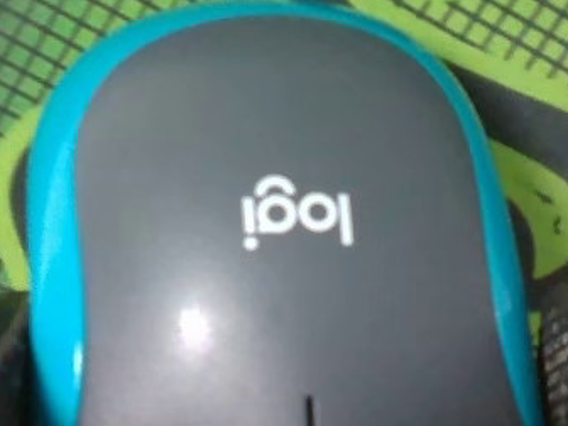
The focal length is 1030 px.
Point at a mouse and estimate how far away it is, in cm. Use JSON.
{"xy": [278, 311], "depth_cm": 10.1}
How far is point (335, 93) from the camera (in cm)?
11.4
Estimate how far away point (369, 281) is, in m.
0.10
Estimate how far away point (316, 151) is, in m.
0.11
